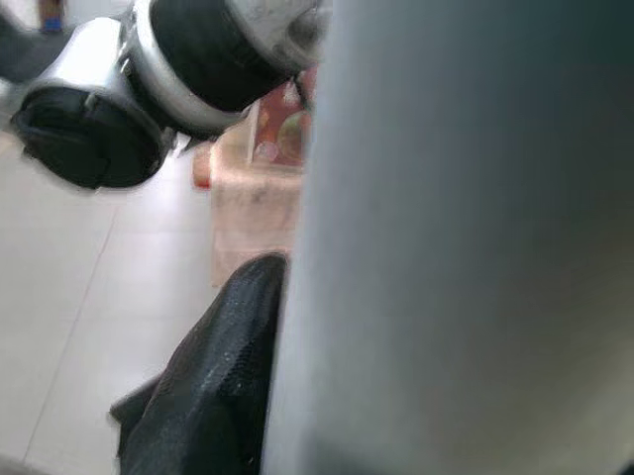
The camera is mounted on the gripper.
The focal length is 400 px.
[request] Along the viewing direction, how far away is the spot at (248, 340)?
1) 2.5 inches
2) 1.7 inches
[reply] 1) 2.5 inches
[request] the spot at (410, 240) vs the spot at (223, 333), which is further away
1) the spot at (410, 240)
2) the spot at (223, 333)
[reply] 2) the spot at (223, 333)
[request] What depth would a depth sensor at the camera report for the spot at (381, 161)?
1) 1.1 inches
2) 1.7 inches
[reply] 2) 1.7 inches
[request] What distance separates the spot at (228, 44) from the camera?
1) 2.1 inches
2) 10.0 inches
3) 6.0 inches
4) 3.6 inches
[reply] 3) 6.0 inches
